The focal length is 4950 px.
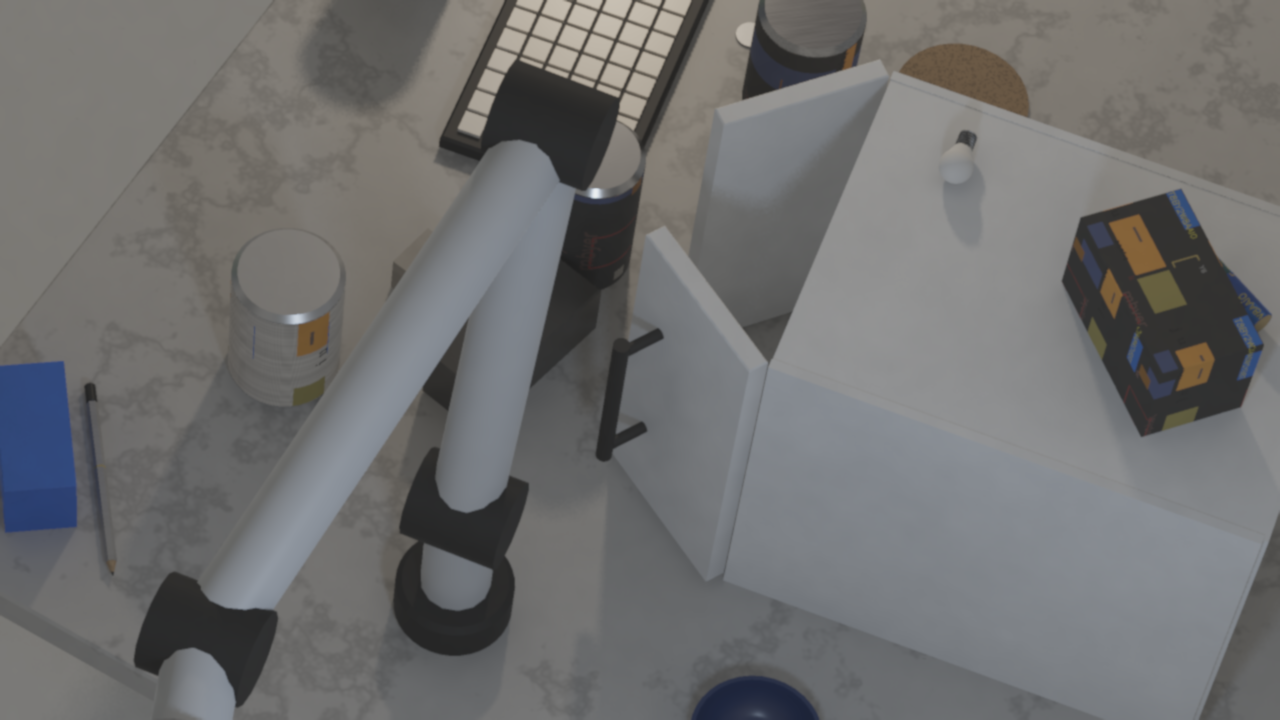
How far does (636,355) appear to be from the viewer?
3144 millimetres

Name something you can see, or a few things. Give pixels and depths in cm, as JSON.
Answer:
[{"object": "block", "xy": [36, 448], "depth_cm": 316.2}, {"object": "bulb", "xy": [959, 159], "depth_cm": 306.6}]

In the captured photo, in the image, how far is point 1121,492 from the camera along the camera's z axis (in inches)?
117.02

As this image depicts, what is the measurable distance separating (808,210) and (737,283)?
0.078 m

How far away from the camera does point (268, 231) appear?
320.0 cm

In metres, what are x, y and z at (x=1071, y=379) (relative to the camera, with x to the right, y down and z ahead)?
(0.263, 0.012, 3.013)

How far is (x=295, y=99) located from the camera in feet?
11.118

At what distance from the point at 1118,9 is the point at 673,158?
0.349 metres

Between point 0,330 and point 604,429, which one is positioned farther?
point 0,330

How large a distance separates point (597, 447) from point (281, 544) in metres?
0.420

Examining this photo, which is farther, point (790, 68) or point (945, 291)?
point (790, 68)

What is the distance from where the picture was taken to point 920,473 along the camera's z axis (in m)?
3.032

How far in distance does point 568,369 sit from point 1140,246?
47.4 centimetres

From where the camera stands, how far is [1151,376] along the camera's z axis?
295.1 centimetres

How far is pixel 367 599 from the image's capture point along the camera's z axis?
3.186 m

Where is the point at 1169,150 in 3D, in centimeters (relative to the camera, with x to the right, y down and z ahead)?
(36.8, -14.5, 343.3)

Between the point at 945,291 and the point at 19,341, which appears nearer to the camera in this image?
the point at 945,291

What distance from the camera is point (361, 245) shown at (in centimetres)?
333.0
